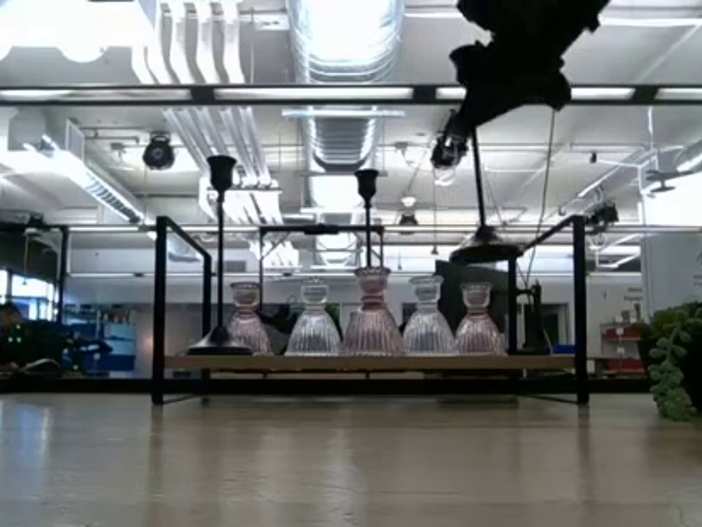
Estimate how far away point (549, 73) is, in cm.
55.0
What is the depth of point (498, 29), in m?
0.43
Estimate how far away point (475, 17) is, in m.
0.44
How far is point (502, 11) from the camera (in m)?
0.43
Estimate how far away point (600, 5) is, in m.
0.47
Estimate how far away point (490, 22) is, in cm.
43.5
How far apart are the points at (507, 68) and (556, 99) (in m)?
0.10
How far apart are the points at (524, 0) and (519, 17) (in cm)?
8.5
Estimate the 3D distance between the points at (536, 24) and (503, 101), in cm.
6.6
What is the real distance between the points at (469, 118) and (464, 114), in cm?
0.7
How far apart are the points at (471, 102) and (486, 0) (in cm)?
10.3
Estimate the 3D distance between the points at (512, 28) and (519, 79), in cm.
6.5
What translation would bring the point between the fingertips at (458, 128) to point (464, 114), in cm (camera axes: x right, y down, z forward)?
0.3, -0.9, -1.4
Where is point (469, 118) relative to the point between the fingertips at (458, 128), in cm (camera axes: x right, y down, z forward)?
0.7, -0.4, -1.7
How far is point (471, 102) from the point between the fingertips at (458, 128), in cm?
2.9
